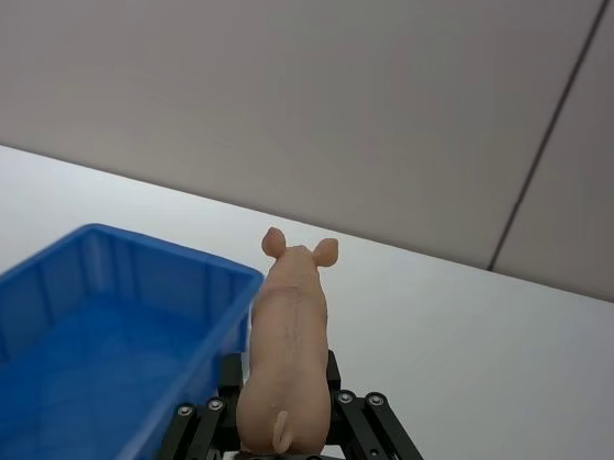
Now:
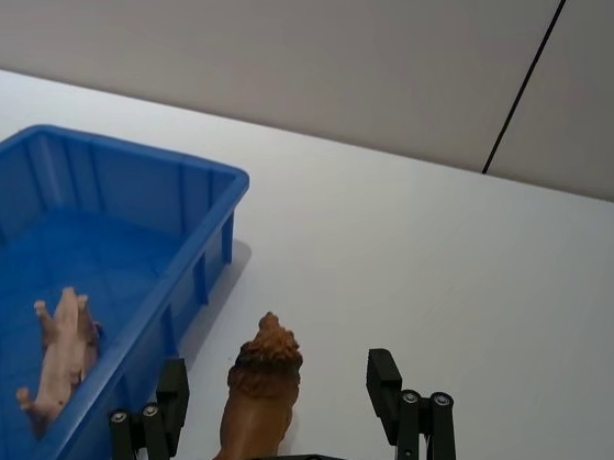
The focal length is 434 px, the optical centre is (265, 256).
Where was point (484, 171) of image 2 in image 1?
[490, 268]
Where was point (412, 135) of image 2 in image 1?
[421, 233]
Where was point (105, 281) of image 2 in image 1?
[135, 363]
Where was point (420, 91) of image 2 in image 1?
[426, 195]
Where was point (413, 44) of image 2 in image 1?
[419, 156]
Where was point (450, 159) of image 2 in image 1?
[457, 256]
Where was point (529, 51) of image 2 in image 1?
[523, 166]
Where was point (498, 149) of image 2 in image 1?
[501, 249]
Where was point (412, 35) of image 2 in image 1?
[417, 149]
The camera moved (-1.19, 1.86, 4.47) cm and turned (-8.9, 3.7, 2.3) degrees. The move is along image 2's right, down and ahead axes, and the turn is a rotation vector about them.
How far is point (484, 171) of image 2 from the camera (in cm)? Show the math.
Same point in image 1: (490, 268)
Lens distortion: small
With the camera's turn undone = (490, 268) rotated by (8.9, -3.7, -2.3) degrees = (456, 193)
Parallax in x = 456 - 484 = -28 px
Pixels from centre = 456 - 265 = 191 px
Depth = (focal length * move right - pixels from centre * move ahead) / parallax = (434 * (-1.19) - 191 * 4.47) / (-28) = (-516.46 - 853.77) / (-28) = -1370.23 / (-28) = 48.9 cm
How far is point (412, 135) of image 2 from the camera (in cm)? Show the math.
Same point in image 1: (421, 233)
Lens distortion: small
With the camera's turn undone = (421, 233) rotated by (8.9, -3.7, -2.3) degrees = (391, 160)
Parallax in y = 160 - 135 = 25 px
Pixels from centre = 160 - 256 = -96 px
Depth = (focal length * move down - pixels from centre * move ahead) / parallax = (434 * 1.86 - (-96) * 4.47) / 25 = (807.24 - (-429.12)) / 25 = 1236.36 / 25 = 49.5 cm
